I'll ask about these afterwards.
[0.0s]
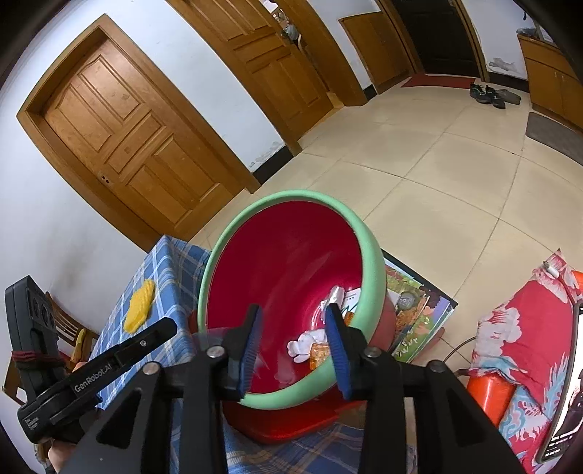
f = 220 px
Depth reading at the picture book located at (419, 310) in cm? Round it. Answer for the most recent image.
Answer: 35
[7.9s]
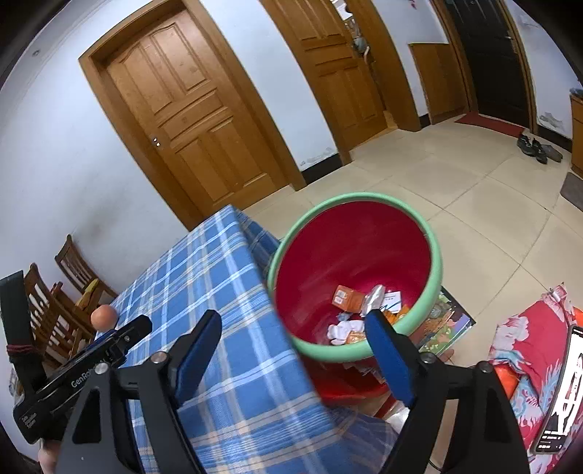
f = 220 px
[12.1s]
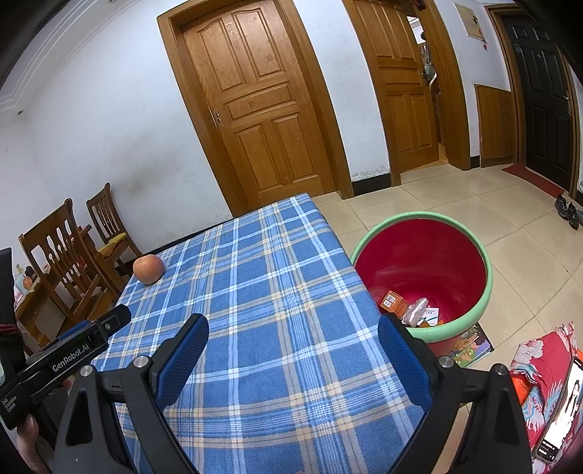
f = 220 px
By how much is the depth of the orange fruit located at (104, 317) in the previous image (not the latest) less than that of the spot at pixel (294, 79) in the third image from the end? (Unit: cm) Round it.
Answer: 125
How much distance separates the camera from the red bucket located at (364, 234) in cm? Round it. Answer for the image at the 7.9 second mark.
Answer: 37
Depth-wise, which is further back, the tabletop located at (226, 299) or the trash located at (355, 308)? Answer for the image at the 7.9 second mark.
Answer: trash
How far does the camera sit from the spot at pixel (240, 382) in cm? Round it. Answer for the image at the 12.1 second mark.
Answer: 21
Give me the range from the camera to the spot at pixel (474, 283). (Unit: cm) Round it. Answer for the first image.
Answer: 51
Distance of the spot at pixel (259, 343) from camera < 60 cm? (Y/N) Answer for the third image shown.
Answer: Y
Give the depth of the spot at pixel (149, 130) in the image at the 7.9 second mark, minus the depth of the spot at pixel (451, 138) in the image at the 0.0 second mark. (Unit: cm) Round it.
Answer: 41
